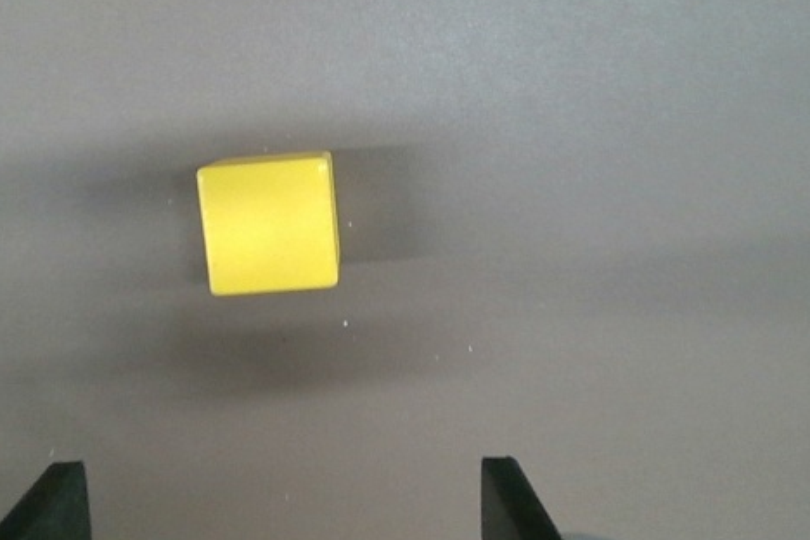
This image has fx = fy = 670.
The gripper must shift which way to line up with the yellow block, left or right?
Answer: Left.
Looking at this photo, what's the depth of the yellow block? A rough figure will do.
Answer: 10 in.
